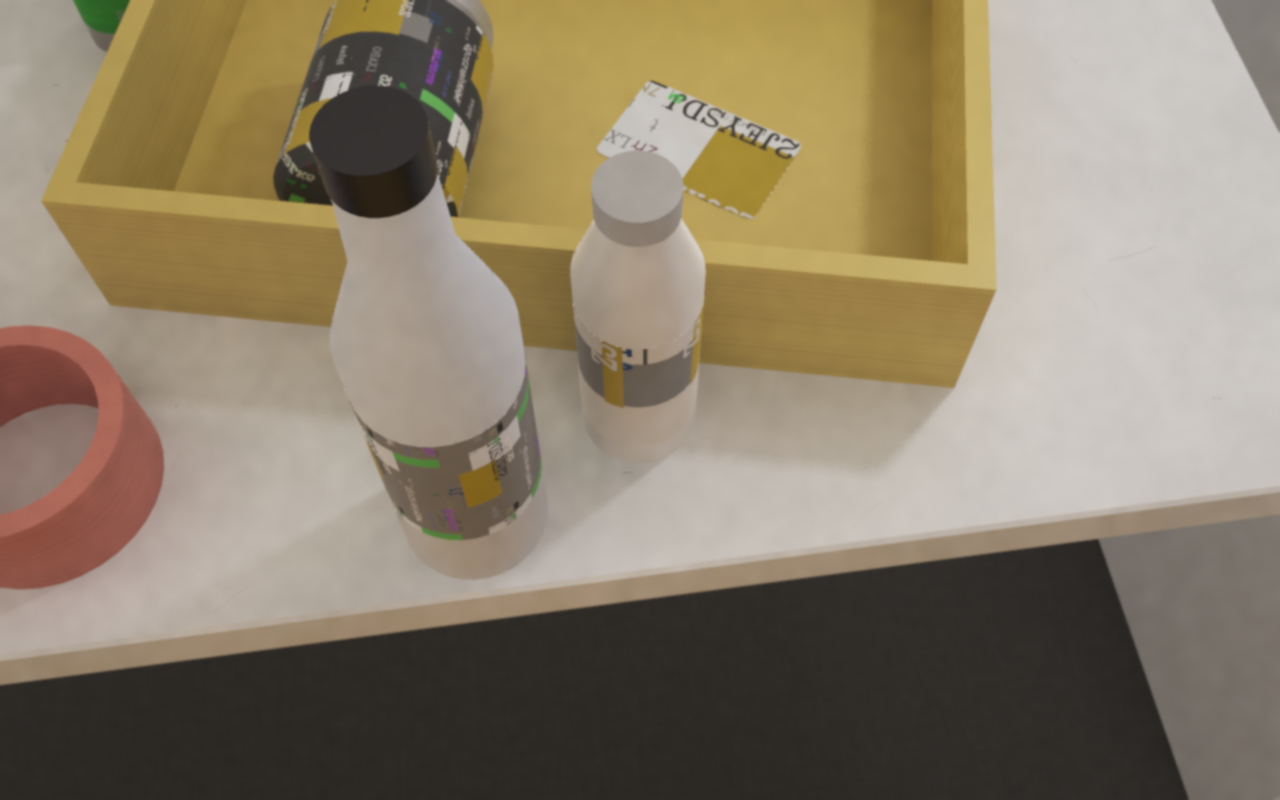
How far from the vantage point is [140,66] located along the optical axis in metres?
0.552

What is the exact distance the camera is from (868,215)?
1.932ft

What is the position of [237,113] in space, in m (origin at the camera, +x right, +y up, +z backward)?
(-0.200, 0.142, -0.621)

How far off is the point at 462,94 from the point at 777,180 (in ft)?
0.507

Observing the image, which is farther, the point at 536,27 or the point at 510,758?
the point at 510,758

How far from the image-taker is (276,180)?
534 mm

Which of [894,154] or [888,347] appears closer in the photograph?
[888,347]

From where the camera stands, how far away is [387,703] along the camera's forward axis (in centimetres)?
143.1

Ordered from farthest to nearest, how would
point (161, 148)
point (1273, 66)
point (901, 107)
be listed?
point (1273, 66), point (901, 107), point (161, 148)

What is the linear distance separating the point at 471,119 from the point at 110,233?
0.159 meters

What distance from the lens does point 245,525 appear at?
0.514 meters

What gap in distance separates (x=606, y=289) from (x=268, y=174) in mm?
250

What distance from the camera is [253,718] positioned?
1423 millimetres

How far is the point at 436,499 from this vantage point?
1.433 ft

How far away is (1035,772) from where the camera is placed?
1391 millimetres

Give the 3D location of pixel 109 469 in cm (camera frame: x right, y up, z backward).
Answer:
(-20.3, -2.7, -47.8)

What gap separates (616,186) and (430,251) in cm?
8.6
